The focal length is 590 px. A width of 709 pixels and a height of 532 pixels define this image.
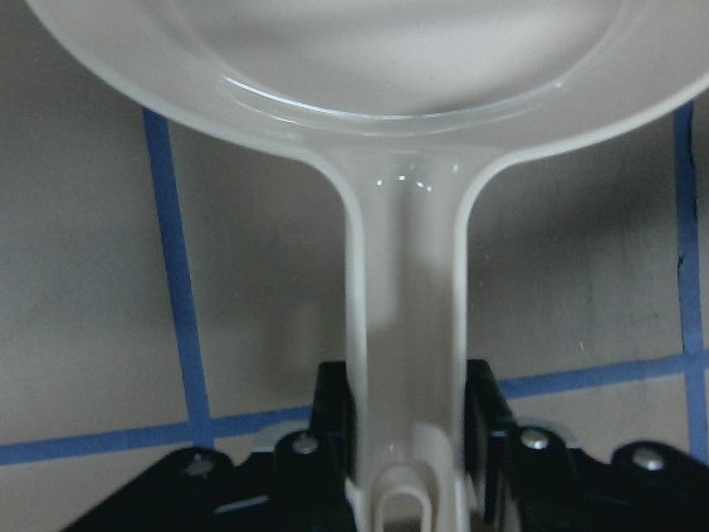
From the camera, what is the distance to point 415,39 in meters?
0.20

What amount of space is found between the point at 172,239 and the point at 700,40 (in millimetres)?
211

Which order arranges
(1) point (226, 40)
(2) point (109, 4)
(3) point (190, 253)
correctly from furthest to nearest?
(3) point (190, 253), (1) point (226, 40), (2) point (109, 4)

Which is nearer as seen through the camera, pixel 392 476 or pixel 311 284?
pixel 392 476

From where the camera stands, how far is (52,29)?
137 mm

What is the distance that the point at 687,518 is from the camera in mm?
93

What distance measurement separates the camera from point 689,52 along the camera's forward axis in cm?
15.7

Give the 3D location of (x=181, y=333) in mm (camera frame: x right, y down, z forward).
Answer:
(-78, 31, 269)

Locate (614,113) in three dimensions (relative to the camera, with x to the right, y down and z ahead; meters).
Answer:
(0.068, -0.040, 0.152)

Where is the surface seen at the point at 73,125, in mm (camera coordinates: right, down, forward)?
(-121, -61, 253)

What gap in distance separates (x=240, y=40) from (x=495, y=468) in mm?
153

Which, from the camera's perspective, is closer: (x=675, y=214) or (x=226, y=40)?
(x=226, y=40)

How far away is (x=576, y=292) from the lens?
27.7 cm

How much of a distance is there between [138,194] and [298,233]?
0.235 feet

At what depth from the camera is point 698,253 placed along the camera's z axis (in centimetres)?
27.8

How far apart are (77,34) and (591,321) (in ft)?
0.79

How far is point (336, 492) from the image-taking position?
90 mm

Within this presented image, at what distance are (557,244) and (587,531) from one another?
0.686 ft

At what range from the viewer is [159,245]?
0.862 feet

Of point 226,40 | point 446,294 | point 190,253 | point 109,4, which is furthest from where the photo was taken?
point 190,253

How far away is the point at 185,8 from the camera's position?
0.19 meters

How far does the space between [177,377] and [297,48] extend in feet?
0.52
